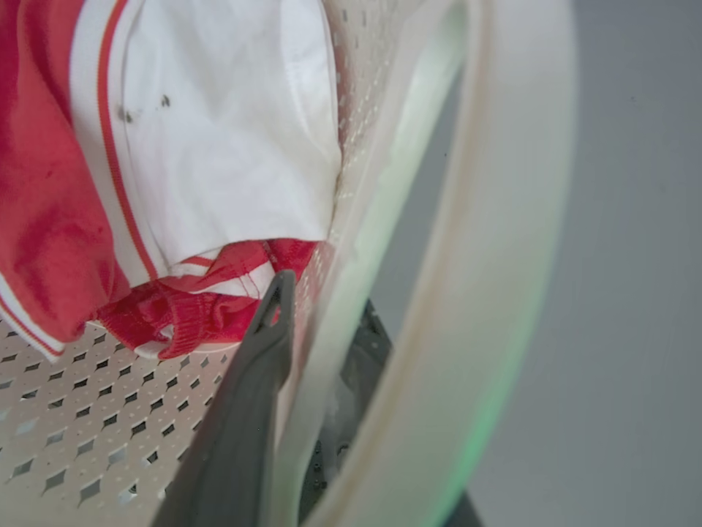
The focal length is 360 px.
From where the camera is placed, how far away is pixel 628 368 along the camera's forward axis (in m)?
0.266

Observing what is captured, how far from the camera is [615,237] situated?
258 millimetres

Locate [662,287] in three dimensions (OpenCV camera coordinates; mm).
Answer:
(208, 16, 260)

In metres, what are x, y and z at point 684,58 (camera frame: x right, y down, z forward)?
(0.385, -0.237, 0.436)

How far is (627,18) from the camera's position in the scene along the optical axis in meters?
0.425

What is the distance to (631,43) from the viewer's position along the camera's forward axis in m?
0.428

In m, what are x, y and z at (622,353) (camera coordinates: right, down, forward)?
(0.185, 0.061, 0.265)

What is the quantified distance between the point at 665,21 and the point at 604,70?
9.9cm

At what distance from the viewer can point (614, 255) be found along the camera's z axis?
25.6 centimetres

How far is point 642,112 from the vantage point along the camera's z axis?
0.419 m

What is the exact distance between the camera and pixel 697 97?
0.442 metres

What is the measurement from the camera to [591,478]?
273mm

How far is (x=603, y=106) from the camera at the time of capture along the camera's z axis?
1.373 ft
